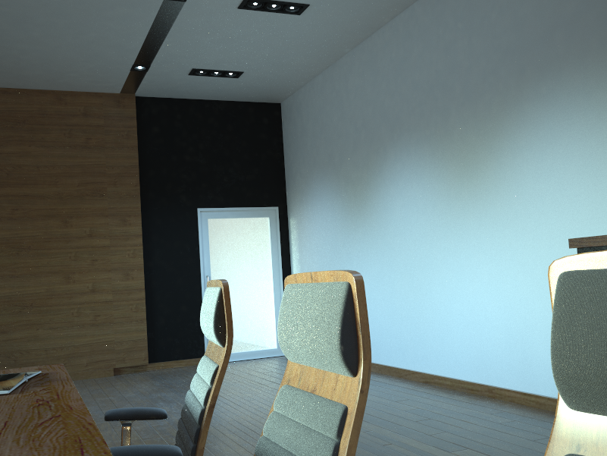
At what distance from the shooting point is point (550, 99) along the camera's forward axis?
492 cm

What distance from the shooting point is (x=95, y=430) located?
152 centimetres

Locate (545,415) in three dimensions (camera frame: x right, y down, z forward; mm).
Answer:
(1764, 1362, 4831)

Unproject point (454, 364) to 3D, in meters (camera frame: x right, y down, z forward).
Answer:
(1.39, 1.25, 6.12)

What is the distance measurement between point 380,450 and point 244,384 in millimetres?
3281

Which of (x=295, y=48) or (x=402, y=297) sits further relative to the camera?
(x=295, y=48)

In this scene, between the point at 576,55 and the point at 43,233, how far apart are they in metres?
6.58

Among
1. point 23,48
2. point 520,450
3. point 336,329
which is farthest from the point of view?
point 23,48

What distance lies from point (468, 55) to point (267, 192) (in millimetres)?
4571

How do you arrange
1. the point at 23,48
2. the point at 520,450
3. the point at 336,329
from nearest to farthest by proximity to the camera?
the point at 336,329
the point at 520,450
the point at 23,48

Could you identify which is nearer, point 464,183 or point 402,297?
point 464,183

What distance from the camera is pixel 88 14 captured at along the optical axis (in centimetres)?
643

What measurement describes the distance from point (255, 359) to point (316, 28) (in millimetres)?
4696

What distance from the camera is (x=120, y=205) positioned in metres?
8.92

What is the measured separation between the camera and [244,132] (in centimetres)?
977

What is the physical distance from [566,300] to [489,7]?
5.17 m

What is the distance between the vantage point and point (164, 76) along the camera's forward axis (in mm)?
8424

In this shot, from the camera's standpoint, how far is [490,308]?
5.62 meters

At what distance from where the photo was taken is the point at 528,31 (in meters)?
5.11

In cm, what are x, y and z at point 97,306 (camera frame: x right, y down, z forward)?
(-265, 102, 868)

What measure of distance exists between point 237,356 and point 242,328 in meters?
0.39

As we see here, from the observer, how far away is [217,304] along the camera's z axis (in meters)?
2.05
